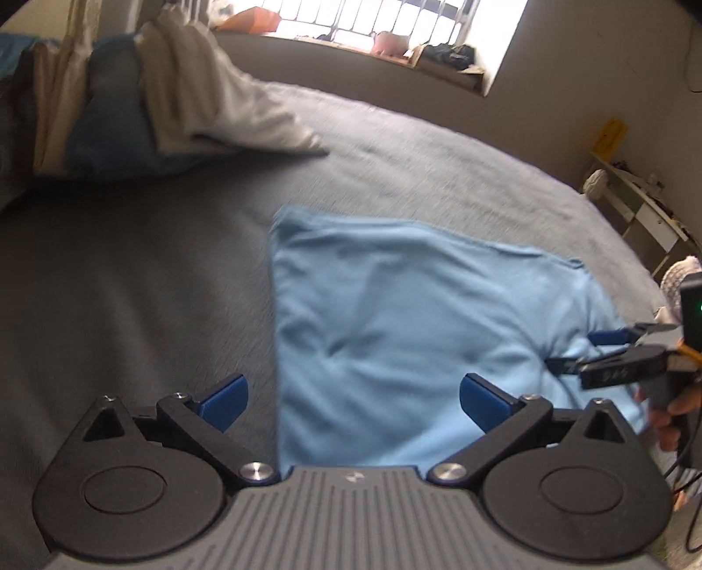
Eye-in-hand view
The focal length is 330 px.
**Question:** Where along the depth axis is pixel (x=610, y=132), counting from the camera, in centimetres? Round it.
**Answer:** 122

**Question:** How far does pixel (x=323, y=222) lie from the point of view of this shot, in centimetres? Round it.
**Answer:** 30

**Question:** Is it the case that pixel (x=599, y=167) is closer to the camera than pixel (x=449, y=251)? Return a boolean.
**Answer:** false

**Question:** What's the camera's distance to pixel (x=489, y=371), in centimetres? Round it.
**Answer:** 23

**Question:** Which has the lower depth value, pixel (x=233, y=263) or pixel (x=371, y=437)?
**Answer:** pixel (x=371, y=437)

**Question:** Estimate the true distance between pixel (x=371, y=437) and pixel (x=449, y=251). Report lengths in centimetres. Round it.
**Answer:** 22

